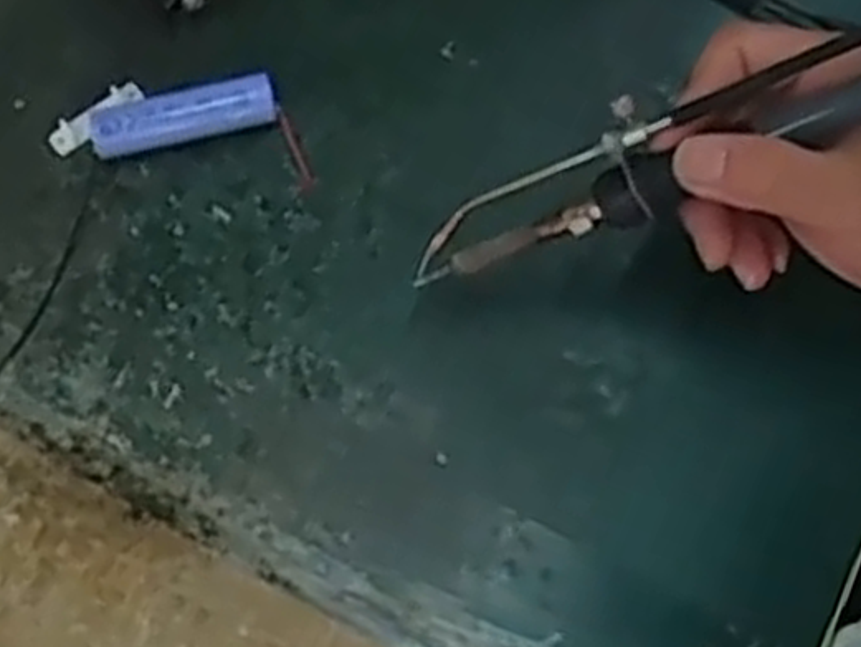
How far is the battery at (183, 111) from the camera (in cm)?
47.2
